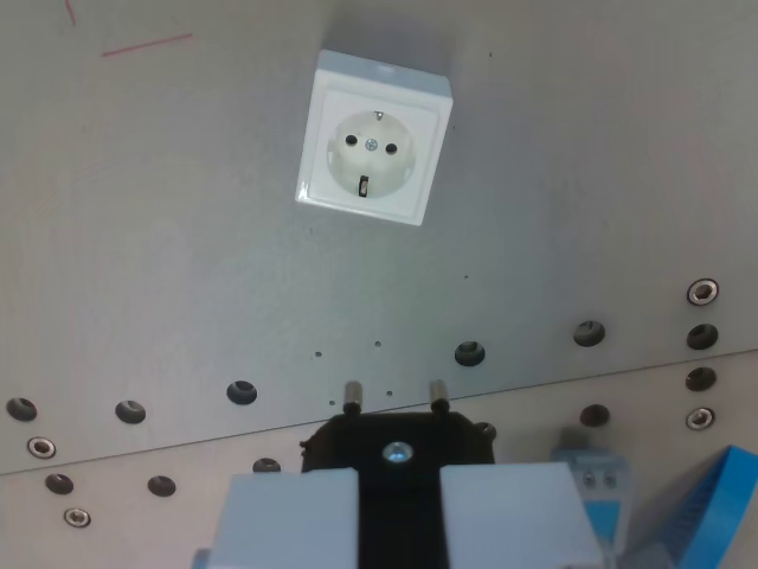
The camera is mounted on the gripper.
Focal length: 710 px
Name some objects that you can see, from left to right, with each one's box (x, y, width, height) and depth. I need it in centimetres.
1. white power socket: [296, 50, 156, 175]; 33.0 cm
2. blue plastic part: [585, 500, 36, 44]; 43.5 cm
3. blue plastic part: [657, 447, 101, 122]; 46.1 cm

